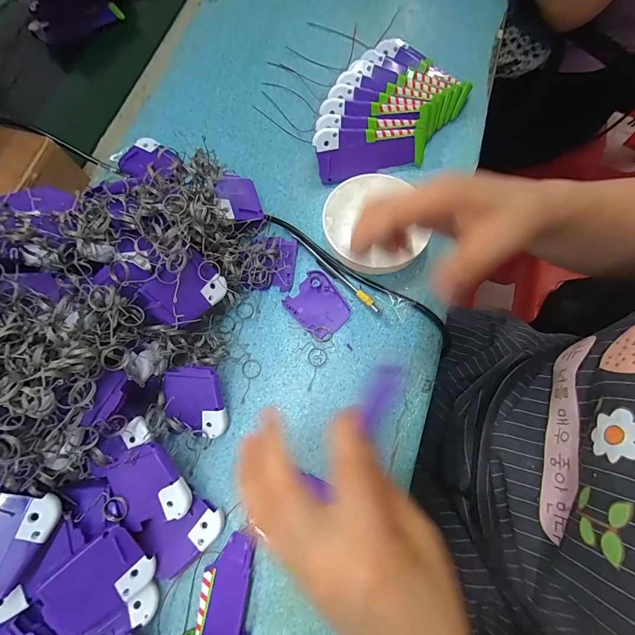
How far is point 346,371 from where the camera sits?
312 millimetres

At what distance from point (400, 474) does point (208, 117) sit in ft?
1.473

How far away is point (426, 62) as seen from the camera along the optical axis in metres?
0.388

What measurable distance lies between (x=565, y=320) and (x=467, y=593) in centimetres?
47.7

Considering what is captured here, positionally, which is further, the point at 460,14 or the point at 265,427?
the point at 460,14

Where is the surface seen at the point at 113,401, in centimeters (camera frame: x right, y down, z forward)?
(-15.3, 6.3, 24.7)

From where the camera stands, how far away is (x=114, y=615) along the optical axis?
0.234m

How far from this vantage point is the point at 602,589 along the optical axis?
0.192 m

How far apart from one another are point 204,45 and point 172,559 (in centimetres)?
58.8

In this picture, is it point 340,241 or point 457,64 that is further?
point 457,64

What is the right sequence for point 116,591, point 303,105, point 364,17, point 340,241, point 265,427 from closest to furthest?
point 265,427 → point 116,591 → point 340,241 → point 303,105 → point 364,17

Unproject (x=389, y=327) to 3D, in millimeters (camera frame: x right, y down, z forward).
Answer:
(70, 10, 322)

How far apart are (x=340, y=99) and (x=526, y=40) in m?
0.418

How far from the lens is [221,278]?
0.296 meters

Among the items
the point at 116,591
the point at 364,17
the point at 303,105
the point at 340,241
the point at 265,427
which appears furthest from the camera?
the point at 364,17

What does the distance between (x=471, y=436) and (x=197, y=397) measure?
0.290 metres

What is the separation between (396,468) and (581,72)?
67.8 cm

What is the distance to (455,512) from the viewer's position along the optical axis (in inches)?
13.66

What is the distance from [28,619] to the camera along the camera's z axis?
22.1 centimetres

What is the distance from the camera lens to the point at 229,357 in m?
0.317

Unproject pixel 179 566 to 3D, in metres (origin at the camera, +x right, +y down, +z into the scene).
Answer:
(-0.108, 0.196, 0.259)

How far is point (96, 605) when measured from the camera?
0.230 metres

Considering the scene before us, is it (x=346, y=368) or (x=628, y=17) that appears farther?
(x=628, y=17)
